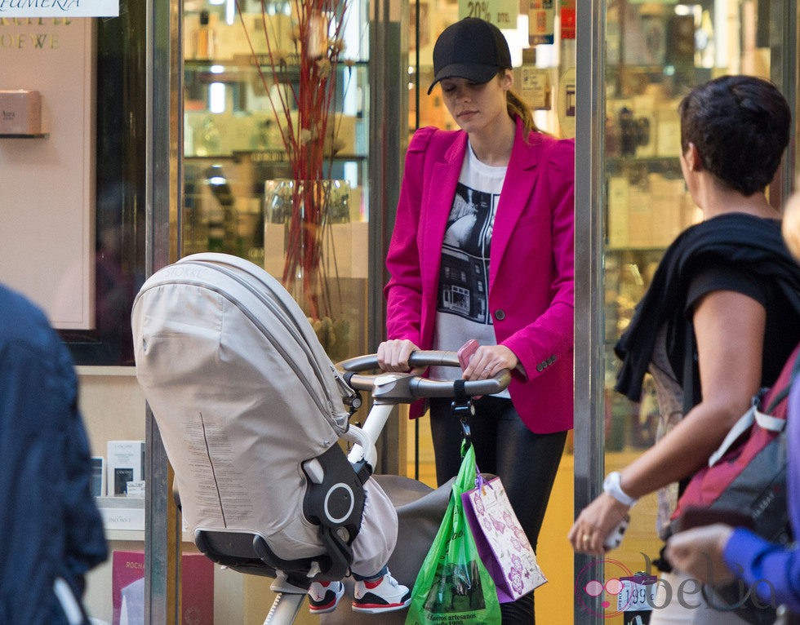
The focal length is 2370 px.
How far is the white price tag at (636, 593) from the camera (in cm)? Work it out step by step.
Opposite edges: (618, 593), (655, 593)
Physical span: about 9.5 cm
Span in pixels = 655 - 618 = 37 px
Depth = focal length * physical span / span in pixels = 2370 * 9.5 / 37 = 608.5 cm
